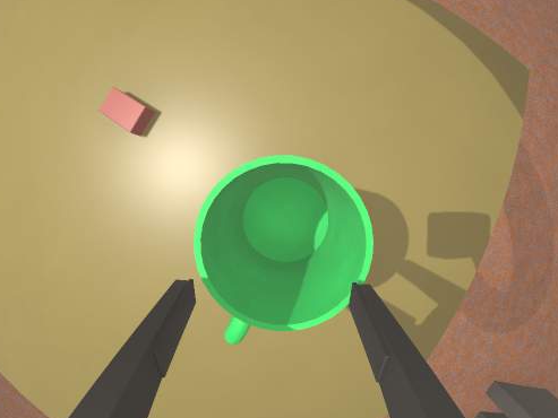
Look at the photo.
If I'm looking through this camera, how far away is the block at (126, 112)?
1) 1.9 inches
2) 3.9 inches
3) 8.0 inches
3
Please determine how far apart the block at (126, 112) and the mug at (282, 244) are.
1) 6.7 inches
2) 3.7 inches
1
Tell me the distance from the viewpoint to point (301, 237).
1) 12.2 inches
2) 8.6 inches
2
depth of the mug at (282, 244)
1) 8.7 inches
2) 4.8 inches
1
